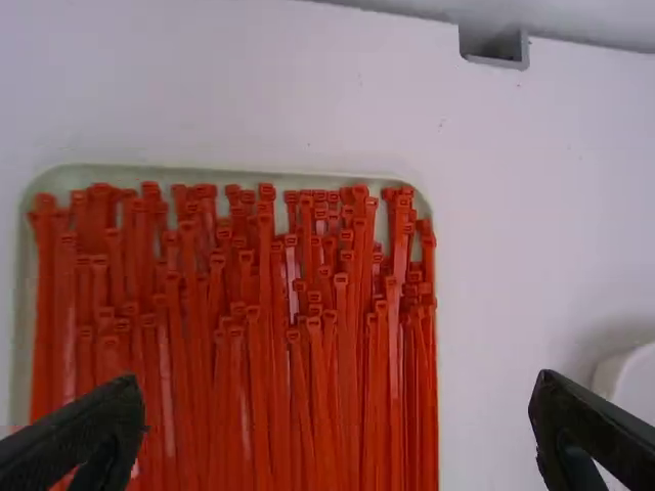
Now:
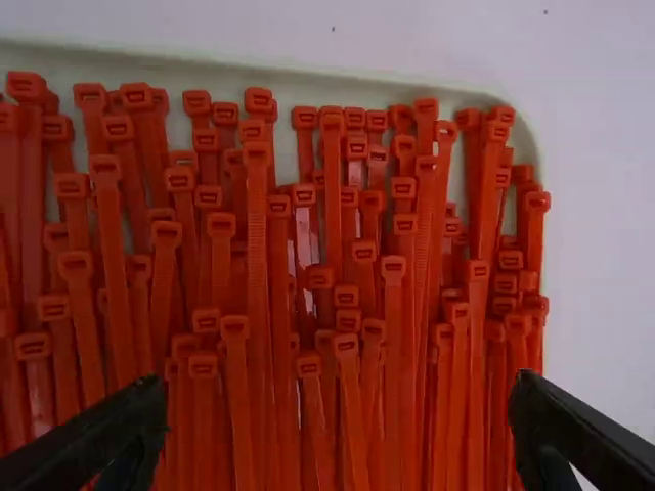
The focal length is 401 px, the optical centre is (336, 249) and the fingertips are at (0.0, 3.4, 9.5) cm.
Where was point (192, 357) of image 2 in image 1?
[230, 328]
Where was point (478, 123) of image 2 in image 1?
[392, 196]
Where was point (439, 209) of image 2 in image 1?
[368, 247]
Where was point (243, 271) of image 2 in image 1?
[257, 282]
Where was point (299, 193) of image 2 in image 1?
[288, 239]
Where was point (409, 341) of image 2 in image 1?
[351, 322]
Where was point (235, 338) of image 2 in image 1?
[253, 317]
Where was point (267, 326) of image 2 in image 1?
[270, 312]
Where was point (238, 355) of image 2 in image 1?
[255, 327]
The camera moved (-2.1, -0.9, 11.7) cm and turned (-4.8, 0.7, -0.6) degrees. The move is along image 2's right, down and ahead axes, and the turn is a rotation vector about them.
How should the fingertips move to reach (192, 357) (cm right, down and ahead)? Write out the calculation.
Same point in image 1: (230, 328)
Lens distortion: small
Corrected for the turn = (230, 328) rotated by (4.8, -0.7, 0.6) degrees = (225, 293)
Shift in y = 293 − 357 = -64 px
Pixels from centre = 293 − 249 = 44 px
Depth = (focal length × move down − pixels from centre × move ahead) ÷ shift = (401 × (-0.9) − 44 × 11.7) ÷ (-64) = (-360.9 − 514.8) ÷ (-64) = -875.7 ÷ (-64) = 13.7 cm
Right of the camera = (x − centre x) × depth ÷ focal length = (192 − 336) × 13.7 ÷ 401 = -4.9 cm
Down from the camera = (y − centre y) × depth ÷ focal length = (357 − 249) × 13.7 ÷ 401 = 3.7 cm
Offset = (right, down, depth) − fingertips = (-4.9, 3.7, 13.7) − (0.0, 3.4, 9.5) = (-4.9, 0.3, 4.2) cm
Between the fingers? no
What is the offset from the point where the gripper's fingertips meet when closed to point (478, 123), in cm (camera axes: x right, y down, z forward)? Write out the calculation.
Same point in image 1: (392, 196)
Lens distortion: small
Corrected for the turn = (392, 196) rotated by (4.8, -0.7, 0.6) degrees = (389, 162)
Shift in x = 389 − 478 = -89 px
Pixels from centre = 389 − 336 = 53 px
Depth = (focal length × move right − pixels from centre × move ahead) ÷ shift = (401 × (-2.1) − 53 × 11.7) ÷ (-89) = (-842.1 − 620.1) ÷ (-89) = -1462.2 ÷ (-89) = 16.4 cm
Right of the camera = (x − centre x) × depth ÷ focal length = (478 − 336) × 16.4 ÷ 401 = 5.8 cm
Down from the camera = (y − centre y) × depth ÷ focal length = (123 − 249) × 16.4 ÷ 401 = -5.2 cm
Offset = (right, down, depth) − fingertips = (5.8, -5.2, 16.4) − (0.0, 3.4, 9.5) = (5.8, -8.6, 6.9) cm
Between the fingers? no
